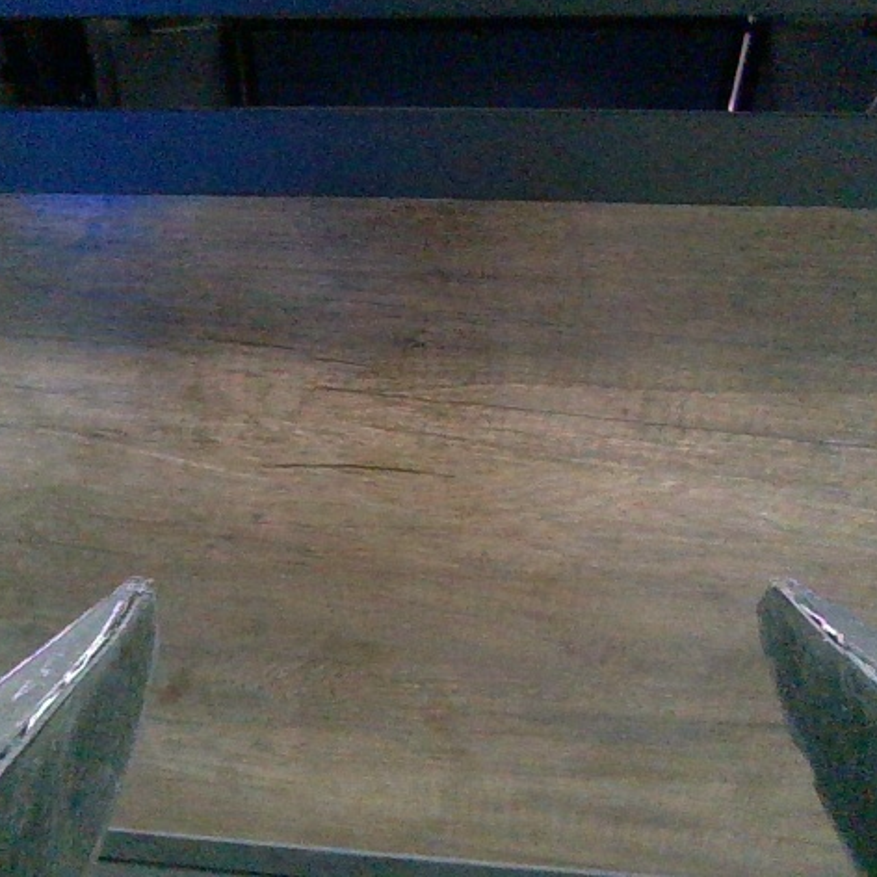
Input: How far would my fingertips travel in a straight line to get to the bare wooden board at pixel [394, 452]?
Output: 23.0 cm
